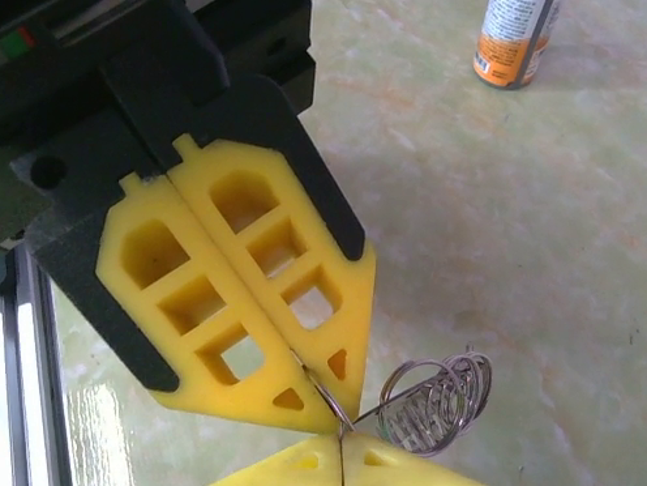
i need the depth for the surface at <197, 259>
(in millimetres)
93 mm
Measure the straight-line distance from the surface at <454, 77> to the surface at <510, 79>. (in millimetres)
46 mm
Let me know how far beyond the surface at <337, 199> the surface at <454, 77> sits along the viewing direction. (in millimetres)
333 mm
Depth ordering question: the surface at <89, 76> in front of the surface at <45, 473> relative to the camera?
Yes
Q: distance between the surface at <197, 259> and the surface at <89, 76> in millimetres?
36 mm
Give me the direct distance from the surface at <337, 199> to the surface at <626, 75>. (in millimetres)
441 mm
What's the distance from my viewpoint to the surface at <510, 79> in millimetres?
412 mm
